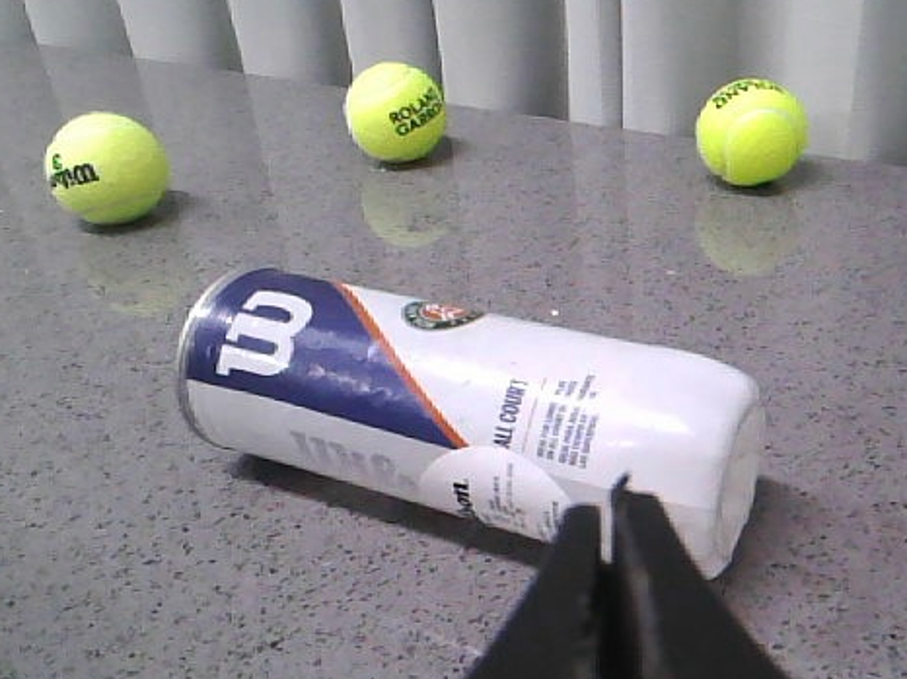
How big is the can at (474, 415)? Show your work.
Physical size ≈ 21.2 cm
Edge pixels: (179, 353), (756, 475)
Apparent size = sqrt((756 - 179)^2 + (475 - 353)^2) = 590 px
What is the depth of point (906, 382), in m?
0.426
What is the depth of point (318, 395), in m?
0.333
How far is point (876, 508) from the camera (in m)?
0.357
